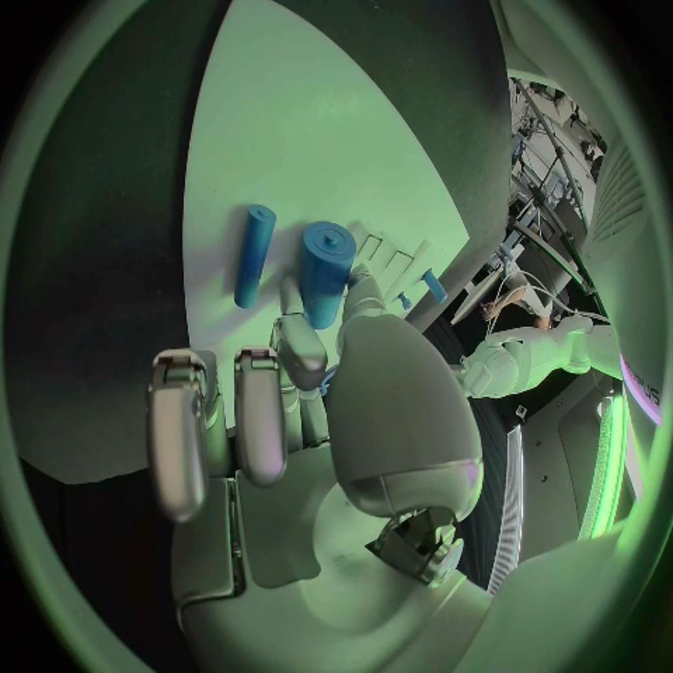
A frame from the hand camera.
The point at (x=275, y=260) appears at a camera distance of 11.7 cm.
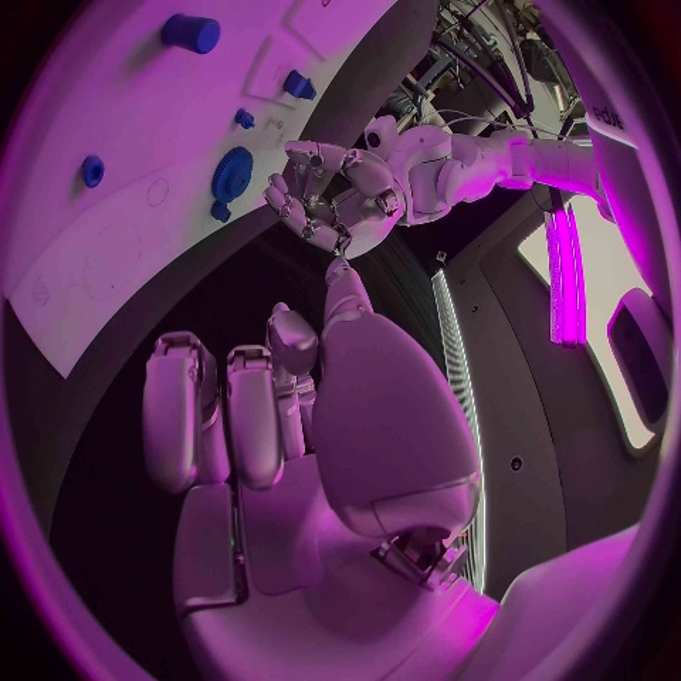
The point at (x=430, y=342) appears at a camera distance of 187.4 cm.
